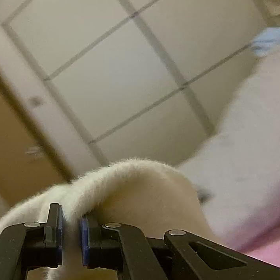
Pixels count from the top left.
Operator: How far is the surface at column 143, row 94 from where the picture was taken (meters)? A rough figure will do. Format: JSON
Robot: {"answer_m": 2.20}
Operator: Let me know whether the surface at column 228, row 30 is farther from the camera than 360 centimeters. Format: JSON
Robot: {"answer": false}
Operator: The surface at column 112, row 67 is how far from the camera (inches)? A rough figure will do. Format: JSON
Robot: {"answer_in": 86}
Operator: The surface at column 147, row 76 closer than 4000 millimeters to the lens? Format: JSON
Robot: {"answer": true}
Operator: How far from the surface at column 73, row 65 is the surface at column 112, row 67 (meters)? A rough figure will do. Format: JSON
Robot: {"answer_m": 0.32}
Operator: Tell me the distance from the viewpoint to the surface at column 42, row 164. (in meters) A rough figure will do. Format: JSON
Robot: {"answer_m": 2.39}
